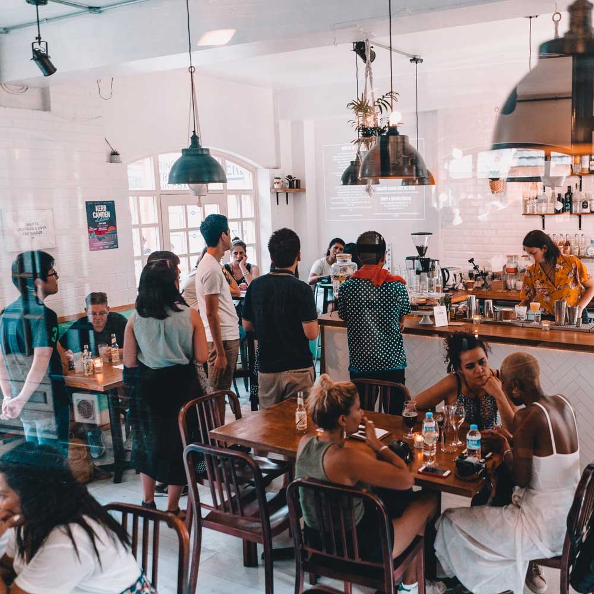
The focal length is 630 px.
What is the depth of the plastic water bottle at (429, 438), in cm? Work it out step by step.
Edges: (428, 411), (432, 463)
Physical size ≈ 24.0 cm
Apparent size = √((432 - 428)² + (463 - 411)²) = 52 px
Distance = focal length · physical size / apparent size = 630 · 24.0 / 52 = 290.8 cm
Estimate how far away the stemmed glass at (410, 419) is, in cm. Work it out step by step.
Edges: (410, 400), (409, 438)
Physical size ≈ 19.3 cm
Apparent size = √((410 - 409)² + (438 - 400)²) = 38 px
Distance = focal length · physical size / apparent size = 630 · 19.3 / 38 = 320.0 cm
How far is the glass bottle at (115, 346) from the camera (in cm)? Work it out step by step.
Edges: (114, 333), (116, 363)
Physical size ≈ 21.7 cm
Apparent size = √((116 - 114)² + (363 - 333)²) = 30 px
Distance = focal length · physical size / apparent size = 630 · 21.7 / 30 = 455.7 cm
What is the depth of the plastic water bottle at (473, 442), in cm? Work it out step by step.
Edges: (474, 424), (474, 459)
Physical size ≈ 16.0 cm
Apparent size = 459 - 424 = 35 px
Distance = focal length · physical size / apparent size = 630 · 16.0 / 35 = 288.0 cm
